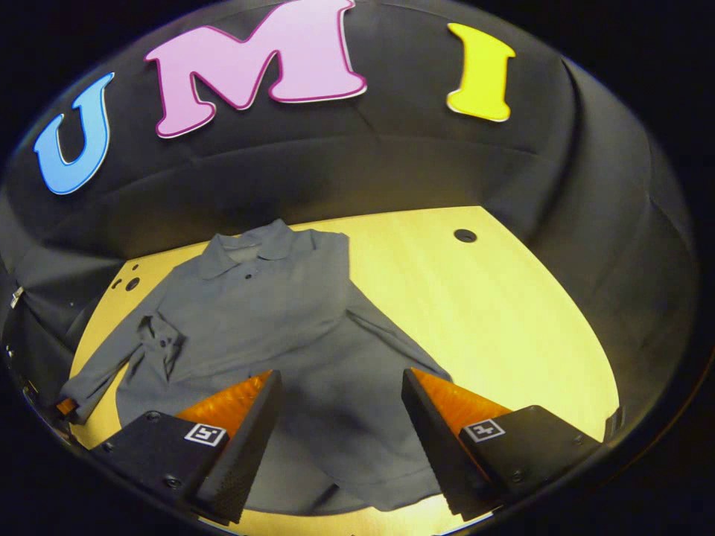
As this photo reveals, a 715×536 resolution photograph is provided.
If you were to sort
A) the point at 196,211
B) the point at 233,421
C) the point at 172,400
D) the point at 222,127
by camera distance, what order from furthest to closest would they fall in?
the point at 196,211 > the point at 222,127 > the point at 172,400 > the point at 233,421

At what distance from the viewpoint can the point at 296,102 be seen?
272mm

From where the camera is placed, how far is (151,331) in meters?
0.289

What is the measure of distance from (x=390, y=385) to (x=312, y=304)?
0.168m

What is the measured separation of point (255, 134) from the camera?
308 mm

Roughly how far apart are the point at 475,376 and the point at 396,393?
10.5 cm

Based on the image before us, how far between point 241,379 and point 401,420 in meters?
0.206

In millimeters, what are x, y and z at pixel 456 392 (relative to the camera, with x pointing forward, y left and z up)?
(103, -55, -74)

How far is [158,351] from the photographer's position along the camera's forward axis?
0.256 m

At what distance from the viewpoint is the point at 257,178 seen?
395 mm

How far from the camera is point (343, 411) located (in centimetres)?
22.3

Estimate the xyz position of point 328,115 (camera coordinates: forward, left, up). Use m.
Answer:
(0.308, 0.040, 0.279)

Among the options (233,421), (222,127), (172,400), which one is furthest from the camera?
(222,127)

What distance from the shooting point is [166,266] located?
475 mm

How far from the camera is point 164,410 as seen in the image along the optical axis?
0.605 ft

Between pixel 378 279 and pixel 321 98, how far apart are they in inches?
13.72

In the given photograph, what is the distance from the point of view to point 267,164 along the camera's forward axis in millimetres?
373

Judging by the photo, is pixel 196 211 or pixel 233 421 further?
pixel 196 211

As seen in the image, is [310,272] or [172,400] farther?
[310,272]

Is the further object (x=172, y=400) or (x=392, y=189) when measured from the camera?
(x=392, y=189)

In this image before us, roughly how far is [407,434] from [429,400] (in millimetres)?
163

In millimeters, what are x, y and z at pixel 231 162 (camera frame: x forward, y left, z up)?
(345, 219, 217)

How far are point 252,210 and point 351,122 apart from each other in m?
0.295
